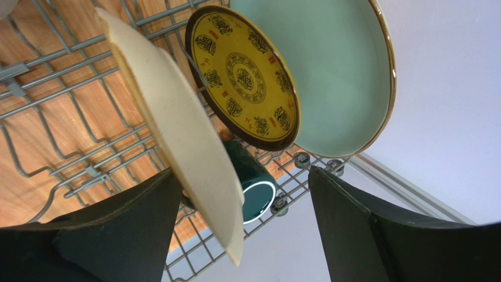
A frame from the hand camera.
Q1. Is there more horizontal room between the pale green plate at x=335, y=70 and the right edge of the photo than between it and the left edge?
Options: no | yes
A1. no

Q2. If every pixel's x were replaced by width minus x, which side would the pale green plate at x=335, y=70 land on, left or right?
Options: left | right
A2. left

